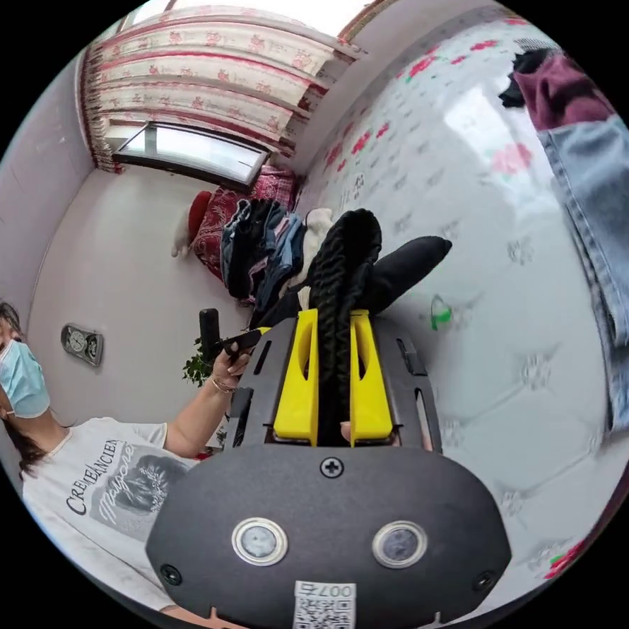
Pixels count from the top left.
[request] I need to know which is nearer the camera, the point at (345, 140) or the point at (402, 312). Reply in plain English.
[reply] In the depth comparison of the point at (345, 140) and the point at (402, 312), the closer one is the point at (402, 312).
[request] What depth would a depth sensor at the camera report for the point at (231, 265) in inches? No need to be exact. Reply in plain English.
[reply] The point at (231, 265) is at a depth of 33 in.
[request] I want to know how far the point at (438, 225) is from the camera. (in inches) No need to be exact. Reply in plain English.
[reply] Seen from the camera, the point at (438, 225) lies at a depth of 13 in.
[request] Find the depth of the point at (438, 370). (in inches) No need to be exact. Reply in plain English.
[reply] The distance between the lens and the point at (438, 370) is 11 in.
